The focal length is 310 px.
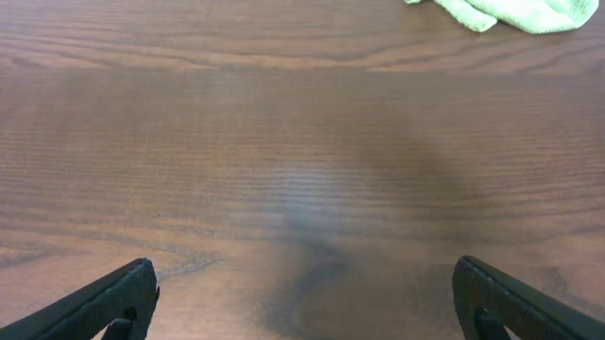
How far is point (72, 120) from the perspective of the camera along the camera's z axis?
0.843ft

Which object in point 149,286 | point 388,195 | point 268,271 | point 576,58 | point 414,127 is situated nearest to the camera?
point 149,286

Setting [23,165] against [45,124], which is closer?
[23,165]

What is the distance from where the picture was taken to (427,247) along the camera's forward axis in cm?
19.9

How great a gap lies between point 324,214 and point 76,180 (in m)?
0.186

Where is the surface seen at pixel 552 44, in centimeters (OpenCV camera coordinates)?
(25.3, -12.4, 30.4)

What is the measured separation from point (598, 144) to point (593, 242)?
0.294ft

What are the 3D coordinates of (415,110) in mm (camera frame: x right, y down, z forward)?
(98, -50, 260)

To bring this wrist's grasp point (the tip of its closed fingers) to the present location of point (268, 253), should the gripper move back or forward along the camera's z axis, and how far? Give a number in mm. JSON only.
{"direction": "forward", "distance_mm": 103}

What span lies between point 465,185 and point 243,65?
0.713ft

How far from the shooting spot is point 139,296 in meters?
0.087

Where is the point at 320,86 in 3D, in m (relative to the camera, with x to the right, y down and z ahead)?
(0.019, -0.074, 0.276)

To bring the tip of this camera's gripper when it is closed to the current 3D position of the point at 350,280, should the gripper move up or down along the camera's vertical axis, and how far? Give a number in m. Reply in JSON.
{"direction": "down", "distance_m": 0.034}

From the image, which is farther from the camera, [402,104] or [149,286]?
[402,104]

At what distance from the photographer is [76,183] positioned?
0.225 m

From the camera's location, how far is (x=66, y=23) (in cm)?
32.8

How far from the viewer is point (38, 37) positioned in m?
0.315

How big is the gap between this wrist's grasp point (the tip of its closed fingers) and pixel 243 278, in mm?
107

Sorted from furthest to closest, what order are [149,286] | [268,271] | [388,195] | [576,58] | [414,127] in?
[576,58] → [414,127] → [388,195] → [268,271] → [149,286]

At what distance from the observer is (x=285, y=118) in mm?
256

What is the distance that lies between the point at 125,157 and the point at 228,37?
160 mm

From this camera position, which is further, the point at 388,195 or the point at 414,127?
the point at 414,127

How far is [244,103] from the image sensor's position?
26.5 cm

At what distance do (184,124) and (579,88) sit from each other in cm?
34.8

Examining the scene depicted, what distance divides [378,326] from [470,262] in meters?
0.109

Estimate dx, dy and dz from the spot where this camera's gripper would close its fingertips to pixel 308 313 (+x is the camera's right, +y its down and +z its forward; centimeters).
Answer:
(0.5, 5.0, 8.5)

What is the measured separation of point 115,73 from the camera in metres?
0.286
